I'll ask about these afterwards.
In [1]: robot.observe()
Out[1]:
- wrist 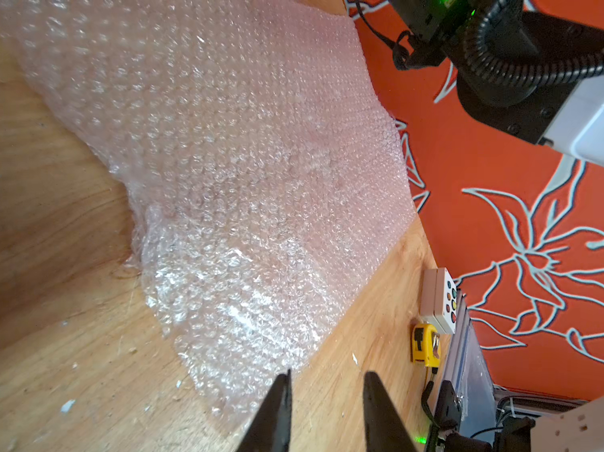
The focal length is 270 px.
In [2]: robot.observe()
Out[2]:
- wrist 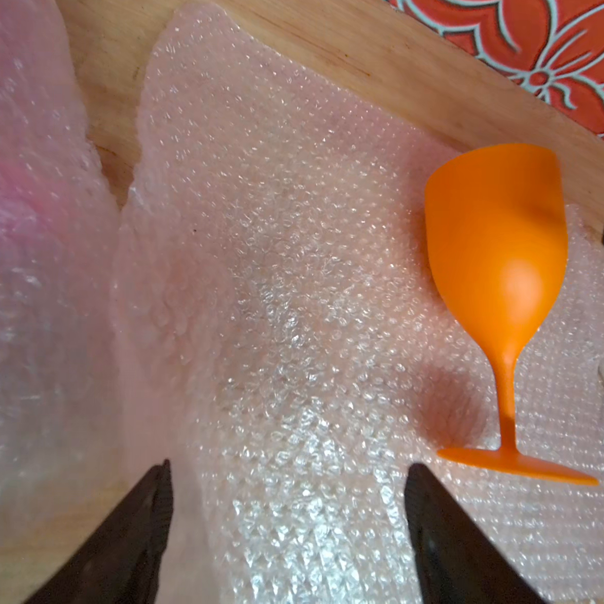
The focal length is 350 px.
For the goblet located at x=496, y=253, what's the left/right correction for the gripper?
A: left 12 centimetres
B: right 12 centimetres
B

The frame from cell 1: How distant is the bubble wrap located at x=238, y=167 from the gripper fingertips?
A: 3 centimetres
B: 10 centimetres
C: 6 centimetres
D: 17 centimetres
D

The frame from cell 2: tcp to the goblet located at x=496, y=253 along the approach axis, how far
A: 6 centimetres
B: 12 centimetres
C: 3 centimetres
B

